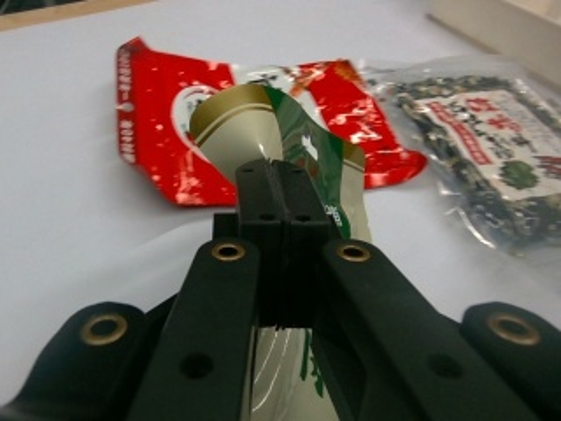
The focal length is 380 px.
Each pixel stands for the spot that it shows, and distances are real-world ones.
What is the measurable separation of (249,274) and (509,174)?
0.285 metres

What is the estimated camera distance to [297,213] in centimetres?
8.7

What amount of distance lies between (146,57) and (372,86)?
0.653ft

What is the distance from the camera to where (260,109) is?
0.129m

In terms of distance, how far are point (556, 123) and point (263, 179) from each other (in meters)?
0.352

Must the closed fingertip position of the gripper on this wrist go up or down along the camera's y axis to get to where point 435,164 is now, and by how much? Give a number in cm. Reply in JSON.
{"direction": "up", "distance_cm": 3.0}

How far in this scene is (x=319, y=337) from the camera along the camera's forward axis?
0.278 ft

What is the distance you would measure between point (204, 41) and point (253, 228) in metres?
0.359

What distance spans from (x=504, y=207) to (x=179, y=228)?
0.715 feet

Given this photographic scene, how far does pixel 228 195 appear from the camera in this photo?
256 mm

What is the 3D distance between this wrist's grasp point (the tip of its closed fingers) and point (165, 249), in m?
0.141

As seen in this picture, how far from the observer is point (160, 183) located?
0.760ft

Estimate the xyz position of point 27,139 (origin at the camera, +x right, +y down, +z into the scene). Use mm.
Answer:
(-190, -53, 268)

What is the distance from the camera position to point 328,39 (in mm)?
421

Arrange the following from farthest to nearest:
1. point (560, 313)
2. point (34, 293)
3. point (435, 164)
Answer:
1. point (435, 164)
2. point (560, 313)
3. point (34, 293)

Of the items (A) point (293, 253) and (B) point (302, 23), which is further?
(B) point (302, 23)

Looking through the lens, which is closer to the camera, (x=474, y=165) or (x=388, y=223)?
(x=388, y=223)

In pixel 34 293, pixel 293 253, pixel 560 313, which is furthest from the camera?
pixel 560 313

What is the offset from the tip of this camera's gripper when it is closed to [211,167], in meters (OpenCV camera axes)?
(-0.044, -0.026, 0.158)

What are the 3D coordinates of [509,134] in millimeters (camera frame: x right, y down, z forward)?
(184, -62, 325)

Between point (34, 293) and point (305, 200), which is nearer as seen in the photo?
point (305, 200)

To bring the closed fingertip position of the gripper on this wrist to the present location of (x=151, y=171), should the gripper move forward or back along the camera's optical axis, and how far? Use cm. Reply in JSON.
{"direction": "forward", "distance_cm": 12.6}

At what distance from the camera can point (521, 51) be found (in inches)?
16.24

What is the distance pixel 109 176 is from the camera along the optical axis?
0.846 feet

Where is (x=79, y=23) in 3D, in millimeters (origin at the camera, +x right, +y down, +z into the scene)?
(-209, -195, 377)

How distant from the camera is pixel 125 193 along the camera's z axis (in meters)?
0.251

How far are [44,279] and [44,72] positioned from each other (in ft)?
0.699
